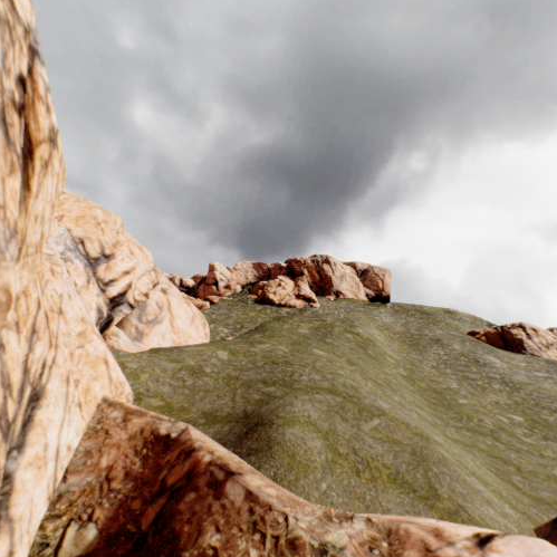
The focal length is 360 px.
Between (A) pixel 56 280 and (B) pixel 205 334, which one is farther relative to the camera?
(B) pixel 205 334

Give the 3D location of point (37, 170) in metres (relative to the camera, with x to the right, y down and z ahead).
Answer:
(-4.41, -1.99, 6.88)

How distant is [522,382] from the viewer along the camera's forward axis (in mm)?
32372

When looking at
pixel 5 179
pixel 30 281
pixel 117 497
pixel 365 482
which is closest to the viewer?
pixel 5 179

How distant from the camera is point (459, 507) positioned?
934 centimetres

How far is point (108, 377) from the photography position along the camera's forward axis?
496 inches

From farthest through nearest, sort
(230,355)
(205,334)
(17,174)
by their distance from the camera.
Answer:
(205,334) > (230,355) > (17,174)

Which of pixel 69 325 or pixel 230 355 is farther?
pixel 230 355

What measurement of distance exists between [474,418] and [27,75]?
2656cm

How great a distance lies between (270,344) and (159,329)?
7376mm

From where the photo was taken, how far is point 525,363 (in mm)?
42548

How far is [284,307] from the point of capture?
223 feet

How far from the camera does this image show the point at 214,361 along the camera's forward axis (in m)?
19.4

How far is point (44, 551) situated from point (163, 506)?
243 centimetres

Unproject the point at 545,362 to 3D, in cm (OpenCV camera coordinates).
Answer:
(3440, 1080, 4383)

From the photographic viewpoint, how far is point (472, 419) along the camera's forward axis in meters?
22.1

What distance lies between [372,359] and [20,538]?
24.8 meters

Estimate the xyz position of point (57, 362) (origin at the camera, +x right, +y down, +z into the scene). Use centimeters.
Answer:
(-568, 218, 960)

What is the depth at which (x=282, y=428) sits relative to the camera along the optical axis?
1146cm

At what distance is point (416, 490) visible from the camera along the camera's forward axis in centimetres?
977

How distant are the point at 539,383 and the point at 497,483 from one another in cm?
2860

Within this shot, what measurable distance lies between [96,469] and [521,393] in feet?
107

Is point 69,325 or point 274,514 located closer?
point 274,514
